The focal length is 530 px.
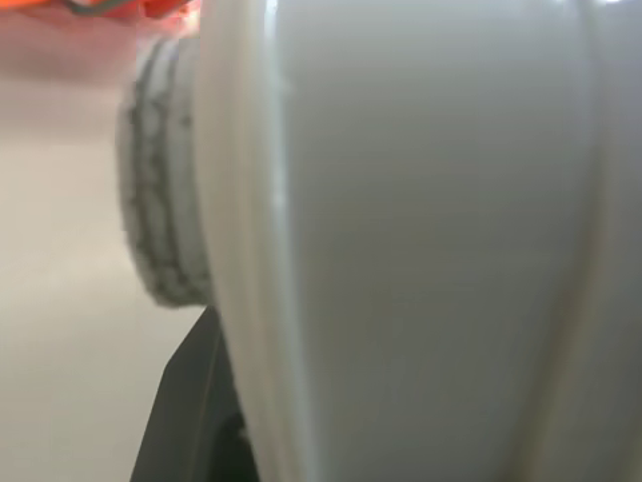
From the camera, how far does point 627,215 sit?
0.048 meters

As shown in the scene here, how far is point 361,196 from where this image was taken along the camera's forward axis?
4.8 cm

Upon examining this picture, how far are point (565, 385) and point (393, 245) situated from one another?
0.93 inches

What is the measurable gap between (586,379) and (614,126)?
25 millimetres

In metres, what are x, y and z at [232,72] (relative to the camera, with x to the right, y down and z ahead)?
(-0.008, -0.015, 0.046)

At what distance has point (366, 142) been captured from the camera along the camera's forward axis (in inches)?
1.86

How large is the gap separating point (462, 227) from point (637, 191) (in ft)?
0.052

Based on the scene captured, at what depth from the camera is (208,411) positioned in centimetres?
6.1

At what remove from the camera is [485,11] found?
0.153ft

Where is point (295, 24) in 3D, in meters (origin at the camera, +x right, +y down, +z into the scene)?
(-0.002, -0.019, 0.046)

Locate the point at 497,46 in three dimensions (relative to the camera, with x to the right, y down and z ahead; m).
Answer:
(0.016, -0.018, 0.047)

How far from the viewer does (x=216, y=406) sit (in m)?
0.062

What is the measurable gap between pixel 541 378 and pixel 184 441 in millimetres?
39

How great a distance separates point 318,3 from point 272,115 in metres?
0.011

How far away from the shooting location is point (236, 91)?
4.6 centimetres

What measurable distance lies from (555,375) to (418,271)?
1.9 cm

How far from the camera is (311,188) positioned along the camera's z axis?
0.156 ft

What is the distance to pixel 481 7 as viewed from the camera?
0.153 ft
